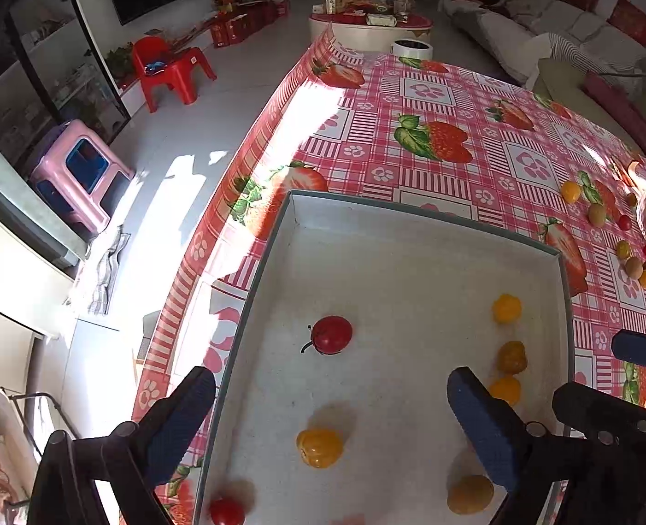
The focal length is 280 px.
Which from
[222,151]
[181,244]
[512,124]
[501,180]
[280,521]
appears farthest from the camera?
[222,151]

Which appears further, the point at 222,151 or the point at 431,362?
the point at 222,151

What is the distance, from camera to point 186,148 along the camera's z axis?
118.3 centimetres

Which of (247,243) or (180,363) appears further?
(247,243)

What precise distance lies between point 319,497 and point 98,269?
1182 millimetres

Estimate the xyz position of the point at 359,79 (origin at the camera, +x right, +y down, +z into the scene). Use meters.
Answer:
(0.048, -0.257, 0.337)

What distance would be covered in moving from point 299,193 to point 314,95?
18.4cm

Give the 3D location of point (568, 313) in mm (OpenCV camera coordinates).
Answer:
(166, 30, 137)

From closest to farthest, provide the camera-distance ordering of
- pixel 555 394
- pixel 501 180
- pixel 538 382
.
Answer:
1. pixel 555 394
2. pixel 538 382
3. pixel 501 180

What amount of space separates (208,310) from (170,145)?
55.85 inches

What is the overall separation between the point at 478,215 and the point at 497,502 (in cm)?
22.4

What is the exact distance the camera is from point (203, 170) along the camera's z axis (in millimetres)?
1082

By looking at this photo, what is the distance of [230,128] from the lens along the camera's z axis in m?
1.22

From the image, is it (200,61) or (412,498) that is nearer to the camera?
(412,498)

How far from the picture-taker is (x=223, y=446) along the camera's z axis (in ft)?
0.42

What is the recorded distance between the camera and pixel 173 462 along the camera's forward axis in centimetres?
6.2

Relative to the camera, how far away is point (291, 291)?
0.19m

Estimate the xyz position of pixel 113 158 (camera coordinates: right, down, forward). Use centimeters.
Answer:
(-96.7, -50.3, 99.0)

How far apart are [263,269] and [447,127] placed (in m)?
0.26

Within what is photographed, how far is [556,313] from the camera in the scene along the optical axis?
0.491ft

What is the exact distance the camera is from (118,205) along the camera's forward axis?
41.08 inches

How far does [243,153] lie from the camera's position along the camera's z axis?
0.652 feet

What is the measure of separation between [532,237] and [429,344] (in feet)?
0.49
